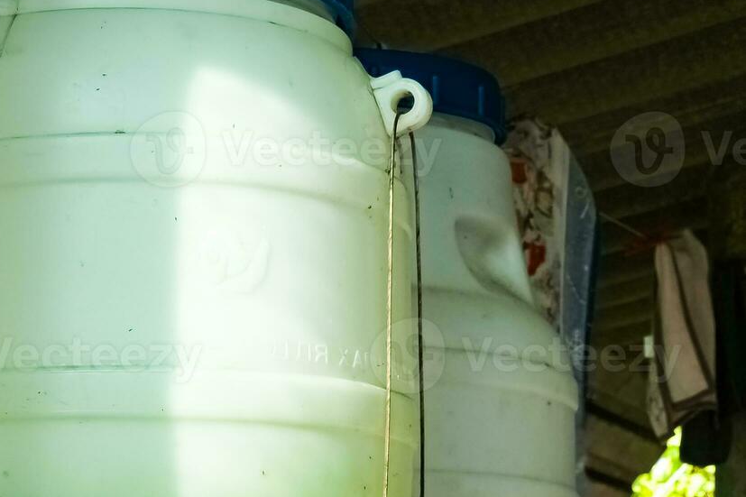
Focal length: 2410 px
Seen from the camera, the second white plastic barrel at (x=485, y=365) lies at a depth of 1.98 m.
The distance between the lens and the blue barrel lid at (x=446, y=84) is 2.07 m.
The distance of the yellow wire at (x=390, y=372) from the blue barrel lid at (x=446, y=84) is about 0.45 m.
